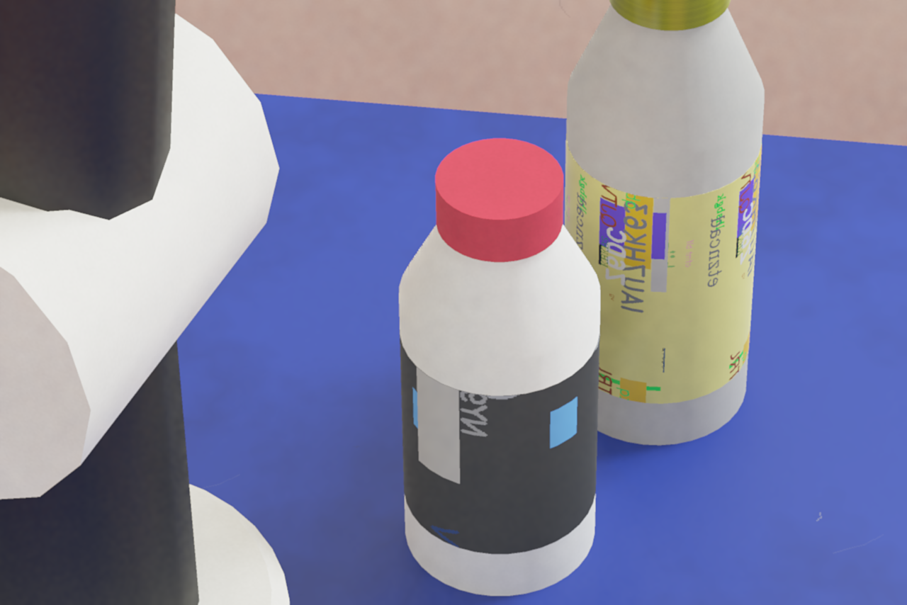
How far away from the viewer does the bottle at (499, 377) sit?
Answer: 31.6 in.
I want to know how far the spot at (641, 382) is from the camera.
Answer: 34.6 in.
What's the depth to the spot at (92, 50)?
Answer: 25.9 in.
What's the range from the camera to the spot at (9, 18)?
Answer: 25.5 in.
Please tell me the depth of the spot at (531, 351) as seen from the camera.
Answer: 31.5 in.
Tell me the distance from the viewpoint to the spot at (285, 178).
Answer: 38.5 in.
